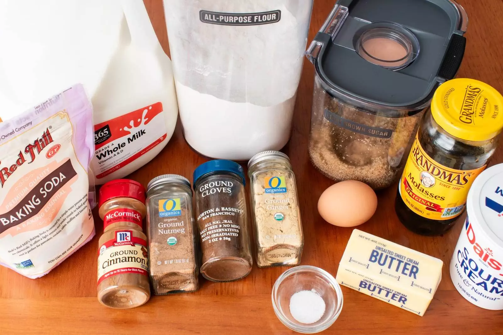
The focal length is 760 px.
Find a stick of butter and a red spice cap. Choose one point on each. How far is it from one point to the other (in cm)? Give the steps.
Stick of butter: pixel (389, 272), depth ≈ 65.5 cm
Red spice cap: pixel (122, 190), depth ≈ 69.7 cm
Difference in the image plane ≈ 24.8 cm
Depth difference = 69.7 − 65.5 = 4.2 cm
Distance = √(difference in the image plane² + depth difference²) = √(24.8² + 4.2²) = 25.2 cm
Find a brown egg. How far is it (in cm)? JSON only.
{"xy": [347, 203], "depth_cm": 68.5}
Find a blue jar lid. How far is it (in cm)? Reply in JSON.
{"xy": [218, 168], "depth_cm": 69.6}
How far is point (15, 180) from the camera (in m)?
0.632
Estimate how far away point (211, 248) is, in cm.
66.2
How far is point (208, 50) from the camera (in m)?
0.644
